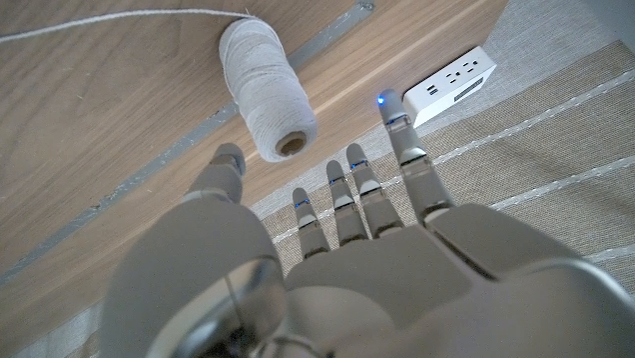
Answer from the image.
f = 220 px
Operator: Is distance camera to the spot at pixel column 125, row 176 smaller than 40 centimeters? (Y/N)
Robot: Y
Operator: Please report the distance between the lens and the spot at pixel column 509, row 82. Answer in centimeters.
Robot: Around 42.0 centimeters.
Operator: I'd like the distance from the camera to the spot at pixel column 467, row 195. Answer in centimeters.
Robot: 40.0 centimeters or so.
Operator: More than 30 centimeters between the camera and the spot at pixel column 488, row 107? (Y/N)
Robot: Y
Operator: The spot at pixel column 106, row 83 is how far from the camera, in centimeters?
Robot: It's roughly 16.6 centimeters from the lens.
